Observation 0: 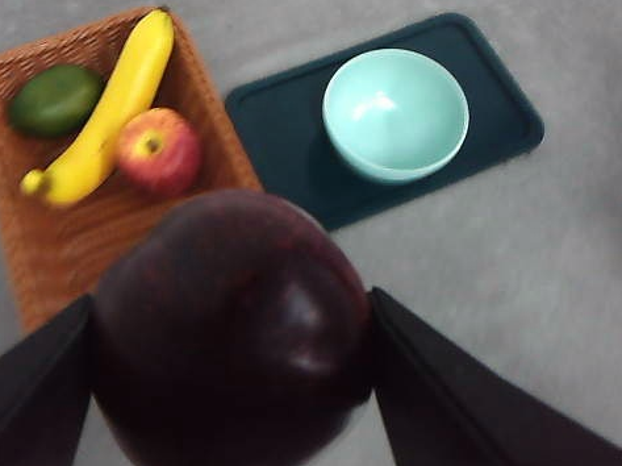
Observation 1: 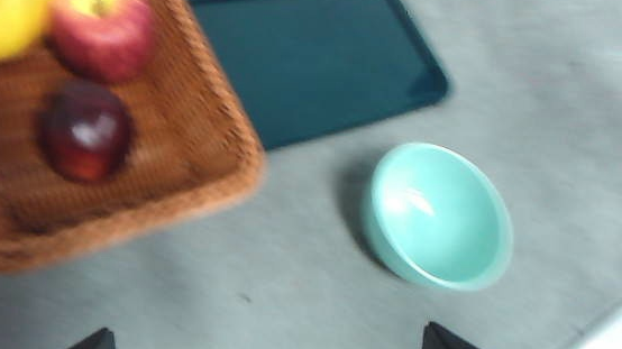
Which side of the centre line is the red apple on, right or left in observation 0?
Left
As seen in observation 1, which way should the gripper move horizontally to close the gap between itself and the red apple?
Left
